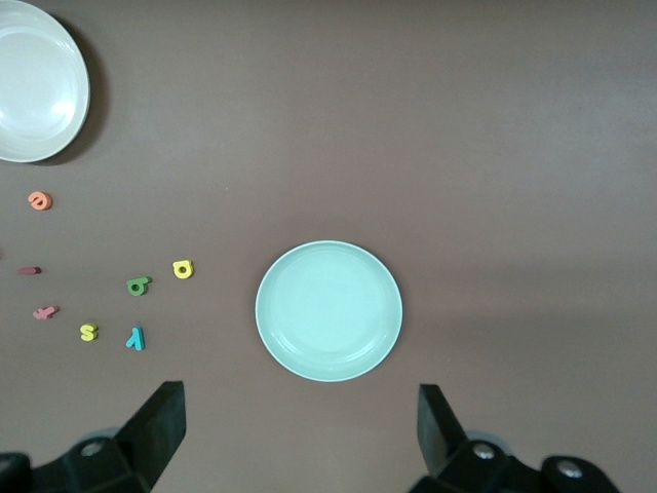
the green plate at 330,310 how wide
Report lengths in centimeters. 20.0 cm
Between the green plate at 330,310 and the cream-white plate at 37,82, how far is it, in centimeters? 49.5 cm
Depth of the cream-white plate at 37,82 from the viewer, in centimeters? 52.2 cm
